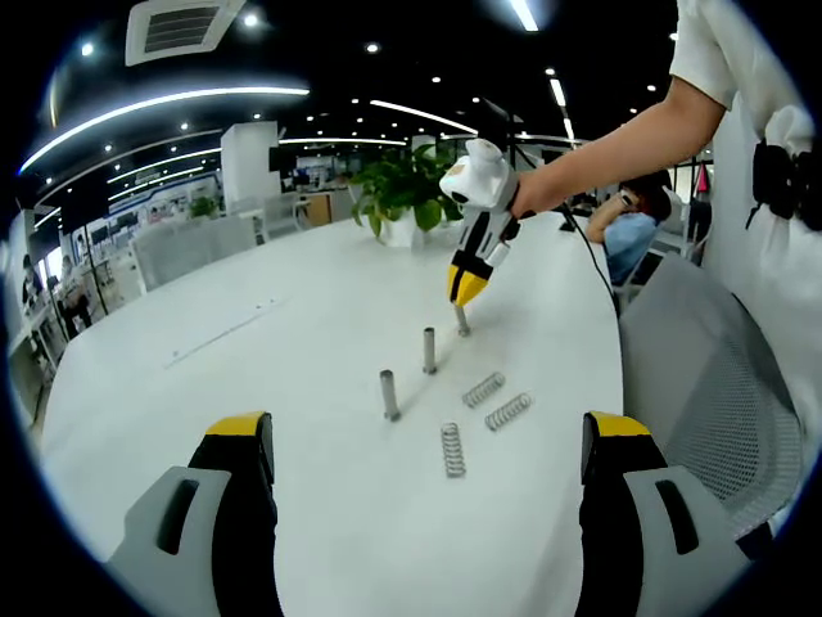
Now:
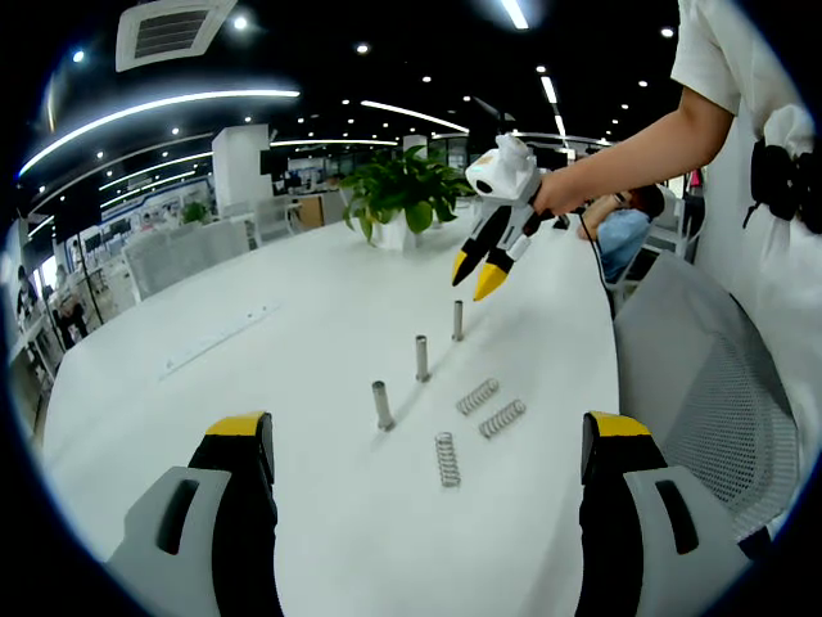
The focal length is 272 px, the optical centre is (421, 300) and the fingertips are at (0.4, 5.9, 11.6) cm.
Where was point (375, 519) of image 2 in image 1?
[379, 509]
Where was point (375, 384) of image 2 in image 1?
[383, 373]
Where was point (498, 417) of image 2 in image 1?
[504, 410]
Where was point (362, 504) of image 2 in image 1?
[367, 493]
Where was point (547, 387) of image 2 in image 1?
[553, 383]
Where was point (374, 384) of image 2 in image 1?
[382, 373]
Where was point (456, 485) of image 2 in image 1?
[461, 476]
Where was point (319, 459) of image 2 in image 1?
[324, 448]
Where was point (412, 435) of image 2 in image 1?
[419, 425]
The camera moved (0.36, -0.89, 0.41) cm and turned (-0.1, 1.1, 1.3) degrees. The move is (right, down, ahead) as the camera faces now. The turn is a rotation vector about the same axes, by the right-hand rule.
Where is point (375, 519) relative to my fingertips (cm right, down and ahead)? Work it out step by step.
Match in image 1: (379, 509)
Lens distortion: too large to triangulate
Estimated depth ≈ 16.0 cm
Right of the camera ≈ -3.6 cm
Down from the camera ≈ 17.3 cm
From the fingertips = (right, down, depth) − fingertips = (-3.6, 17.3, 16.0) − (0.4, 5.9, 11.6) = (-4.0, 11.4, 4.4) cm
Would closing now pinch that exact spot? no
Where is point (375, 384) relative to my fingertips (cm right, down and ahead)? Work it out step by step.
Match in image 1: (383, 373)
Lens distortion: too large to triangulate
Estimated depth ≈ 22.6 cm
Right of the camera ≈ -4.0 cm
Down from the camera ≈ 7.3 cm
From the fingertips = (right, down, depth) − fingertips = (-4.0, 7.3, 22.6) − (0.4, 5.9, 11.6) = (-4.4, 1.4, 11.0) cm
Would closing now pinch that exact spot? no
